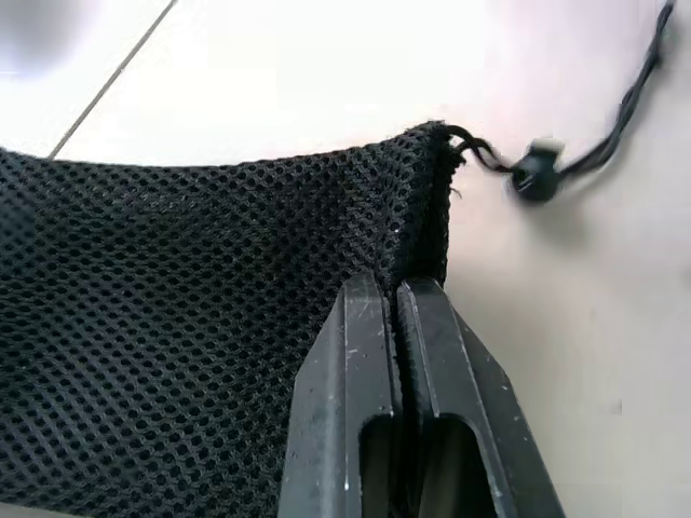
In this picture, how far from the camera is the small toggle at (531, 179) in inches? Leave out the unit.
5.3
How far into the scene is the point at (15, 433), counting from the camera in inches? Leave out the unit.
3.6
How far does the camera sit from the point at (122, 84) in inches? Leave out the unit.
6.5
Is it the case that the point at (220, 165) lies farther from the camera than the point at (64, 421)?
Yes.
